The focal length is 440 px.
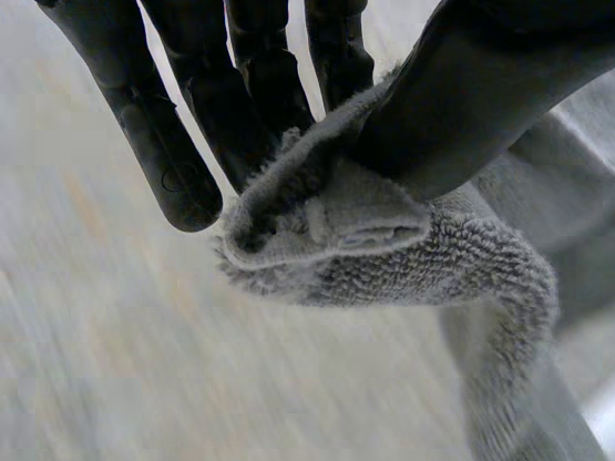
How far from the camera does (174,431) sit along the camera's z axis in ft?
1.68

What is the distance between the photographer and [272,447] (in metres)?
0.53

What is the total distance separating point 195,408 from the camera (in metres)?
0.52

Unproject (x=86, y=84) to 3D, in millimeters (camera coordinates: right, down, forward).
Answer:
(-292, -193, 577)

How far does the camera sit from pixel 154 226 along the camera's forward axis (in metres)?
0.55

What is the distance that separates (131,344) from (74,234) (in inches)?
5.96

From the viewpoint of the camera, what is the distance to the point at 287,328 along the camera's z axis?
0.56m

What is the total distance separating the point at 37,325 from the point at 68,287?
0.05 meters

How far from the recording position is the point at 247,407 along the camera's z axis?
0.53 meters

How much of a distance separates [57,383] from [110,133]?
310mm

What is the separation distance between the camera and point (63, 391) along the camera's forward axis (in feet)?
1.65

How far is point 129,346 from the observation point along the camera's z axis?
0.52 meters

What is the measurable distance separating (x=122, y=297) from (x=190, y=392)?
0.14m

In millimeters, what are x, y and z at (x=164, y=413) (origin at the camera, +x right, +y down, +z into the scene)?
(-166, 213, 512)
